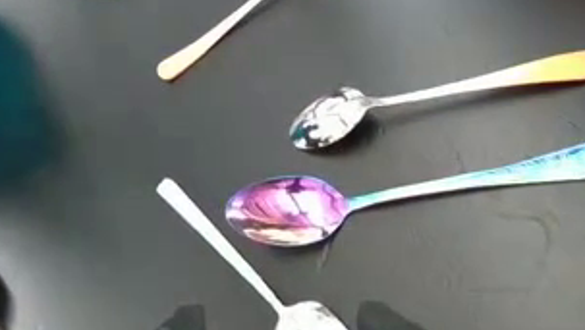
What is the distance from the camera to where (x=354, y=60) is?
1.313 ft

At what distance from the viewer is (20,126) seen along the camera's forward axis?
0.50 metres

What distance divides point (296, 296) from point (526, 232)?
124mm

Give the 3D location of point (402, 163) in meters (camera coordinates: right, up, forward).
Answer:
(0.060, 0.000, 0.362)

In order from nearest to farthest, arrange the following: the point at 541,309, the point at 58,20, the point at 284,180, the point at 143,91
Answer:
1. the point at 541,309
2. the point at 284,180
3. the point at 143,91
4. the point at 58,20

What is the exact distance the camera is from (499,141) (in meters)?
0.35

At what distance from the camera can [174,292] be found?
385mm

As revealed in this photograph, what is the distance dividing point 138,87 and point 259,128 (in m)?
0.11

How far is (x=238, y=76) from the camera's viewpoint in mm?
431

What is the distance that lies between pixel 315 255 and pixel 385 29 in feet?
0.47

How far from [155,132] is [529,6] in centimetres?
24.4

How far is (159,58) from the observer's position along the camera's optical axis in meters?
0.47

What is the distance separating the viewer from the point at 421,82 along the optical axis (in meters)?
0.38

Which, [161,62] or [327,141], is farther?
[161,62]

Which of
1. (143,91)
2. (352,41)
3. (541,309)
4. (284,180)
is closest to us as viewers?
(541,309)

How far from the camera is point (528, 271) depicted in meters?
0.32

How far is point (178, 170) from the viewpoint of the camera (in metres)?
0.42

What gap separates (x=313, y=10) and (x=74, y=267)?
238 mm

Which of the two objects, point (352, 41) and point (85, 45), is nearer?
point (352, 41)

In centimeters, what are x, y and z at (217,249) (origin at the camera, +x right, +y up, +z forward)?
(-4.7, -5.3, 38.4)

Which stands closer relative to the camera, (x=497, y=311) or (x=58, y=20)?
(x=497, y=311)

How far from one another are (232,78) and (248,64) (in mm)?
14

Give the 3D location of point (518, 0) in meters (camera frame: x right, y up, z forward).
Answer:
(0.123, 0.089, 0.375)
